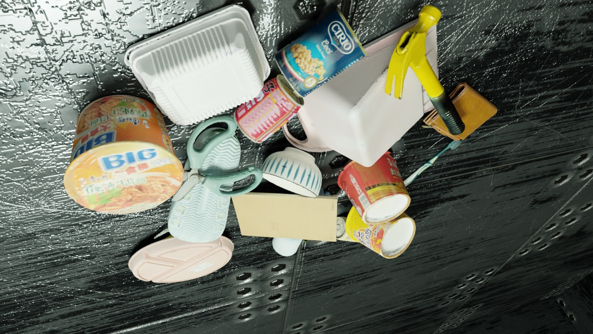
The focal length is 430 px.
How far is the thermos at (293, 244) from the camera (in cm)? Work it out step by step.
Opposite edges: (330, 194), (276, 252)
True size across the line of sight ≈ 17.5 cm
Size in the image = √((330 - 276)² + (252 - 194)²) = 79 px
Distance from the camera = focal length · true size / size in the image = 430 · 17.5 / 79 = 95.3 cm
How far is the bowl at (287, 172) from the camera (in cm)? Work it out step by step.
Opposite edges: (264, 160), (321, 184)
True size across the line of sight ≈ 11.4 cm
Size in the image = √((321 - 264)² + (184 - 160)²) = 62 px
Distance from the camera = focal length · true size / size in the image = 430 · 11.4 / 62 = 79.1 cm
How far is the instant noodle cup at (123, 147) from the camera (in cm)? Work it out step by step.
Opposite edges: (64, 173), (183, 172)
True size across the line of sight ≈ 16.8 cm
Size in the image = √((183 - 64)² + (173 - 172)²) = 119 px
Distance from the camera = focal length · true size / size in the image = 430 · 16.8 / 119 = 60.7 cm
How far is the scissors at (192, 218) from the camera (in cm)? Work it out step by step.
Opposite edges: (155, 237), (229, 198)
True size across the line of sight ≈ 16.7 cm
Size in the image = √((229 - 155)² + (237 - 198)²) = 84 px
Distance from the camera = focal length · true size / size in the image = 430 · 16.7 / 84 = 85.5 cm
